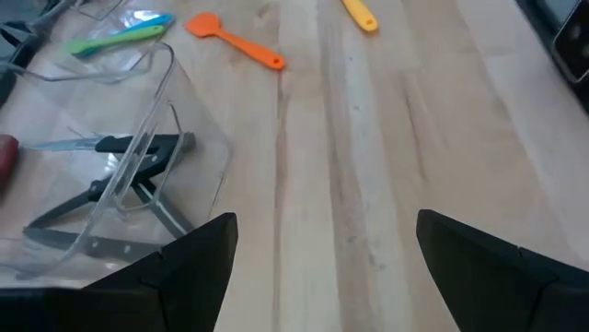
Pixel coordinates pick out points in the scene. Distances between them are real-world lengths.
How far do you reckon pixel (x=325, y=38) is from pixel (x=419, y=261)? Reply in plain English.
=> Around 24 cm.
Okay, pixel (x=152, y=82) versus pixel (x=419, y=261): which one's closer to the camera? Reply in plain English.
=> Pixel (x=419, y=261) is in front.
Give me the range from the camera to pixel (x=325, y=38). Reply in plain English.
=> Pixel (x=325, y=38) sits about 32 cm away.
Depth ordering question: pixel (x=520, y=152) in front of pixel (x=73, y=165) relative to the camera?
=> Yes.
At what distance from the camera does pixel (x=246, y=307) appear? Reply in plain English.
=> Close to 21 cm.
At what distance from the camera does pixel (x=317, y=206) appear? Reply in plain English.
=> I'd estimate 23 cm.
